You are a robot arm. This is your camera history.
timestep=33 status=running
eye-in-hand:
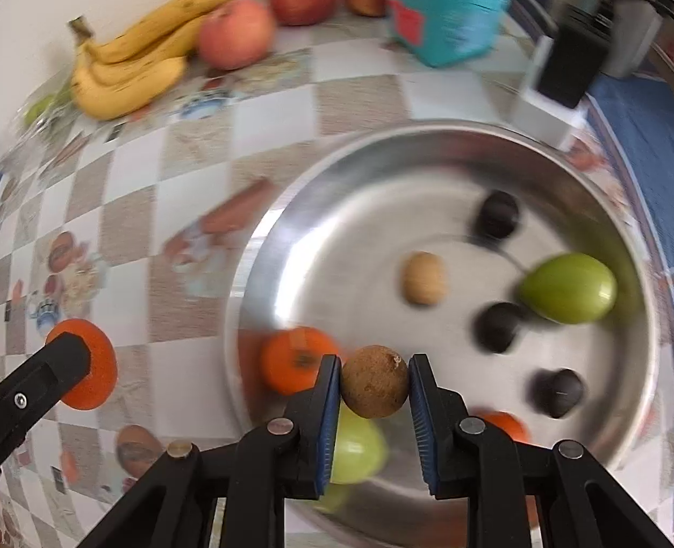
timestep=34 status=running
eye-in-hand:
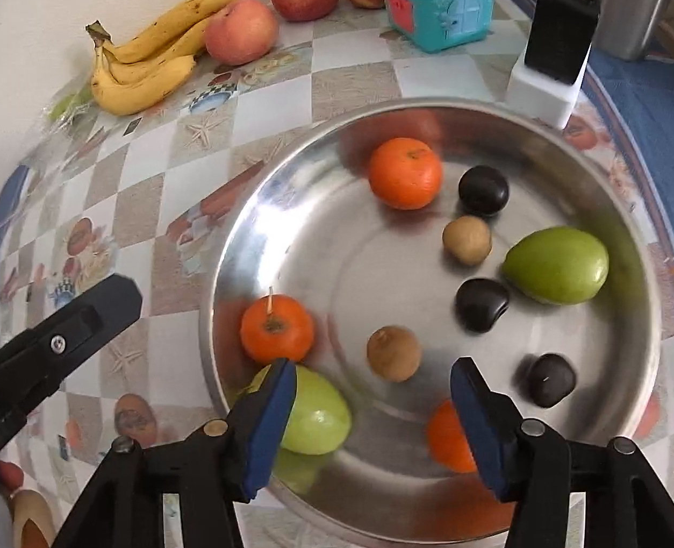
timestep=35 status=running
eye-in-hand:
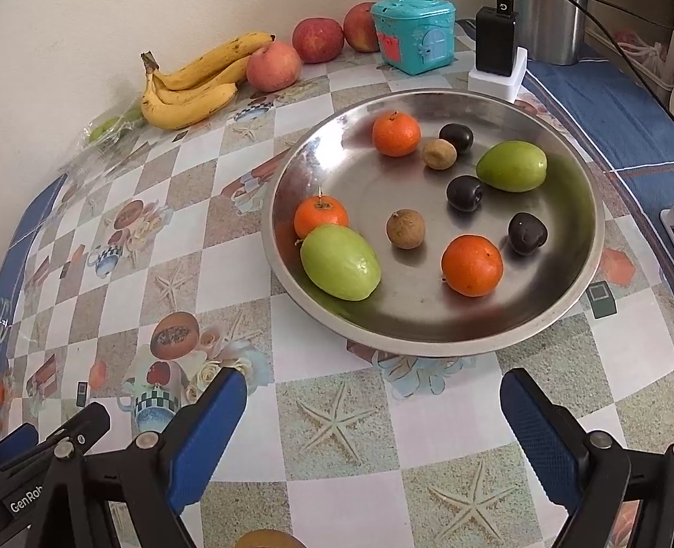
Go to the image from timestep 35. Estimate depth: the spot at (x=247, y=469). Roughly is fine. 17 cm
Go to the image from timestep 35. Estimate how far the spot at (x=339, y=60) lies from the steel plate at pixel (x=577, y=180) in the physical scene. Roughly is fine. 36 cm
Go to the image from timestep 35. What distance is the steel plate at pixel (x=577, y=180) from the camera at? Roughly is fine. 18 cm
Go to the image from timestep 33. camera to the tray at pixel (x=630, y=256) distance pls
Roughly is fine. 13 cm
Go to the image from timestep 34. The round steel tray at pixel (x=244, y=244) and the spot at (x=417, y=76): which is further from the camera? the spot at (x=417, y=76)
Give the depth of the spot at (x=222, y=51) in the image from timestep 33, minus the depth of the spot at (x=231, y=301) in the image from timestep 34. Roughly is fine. 5 cm
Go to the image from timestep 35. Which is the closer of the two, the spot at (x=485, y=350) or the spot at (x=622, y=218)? the spot at (x=485, y=350)
